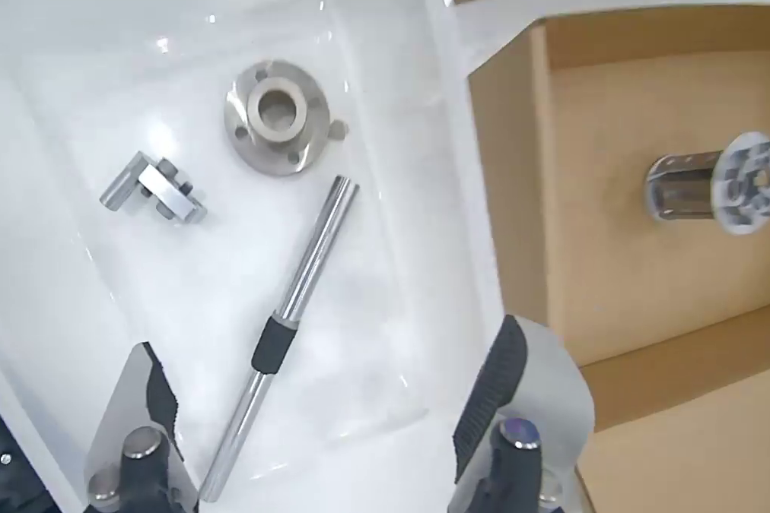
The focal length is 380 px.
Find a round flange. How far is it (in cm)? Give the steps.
Location: (278, 114)
Edges: (245, 70), (309, 166)
Size in pixels = √((309 − 245)² + (166 − 70)²) = 115 px
Actual size ≈ 6.0 cm
Depth = focal length × actual size / size in pixels = 380 × 6.0 / 115 = 19.8 cm
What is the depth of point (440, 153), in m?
0.224
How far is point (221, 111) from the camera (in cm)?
20.1
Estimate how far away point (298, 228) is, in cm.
22.2
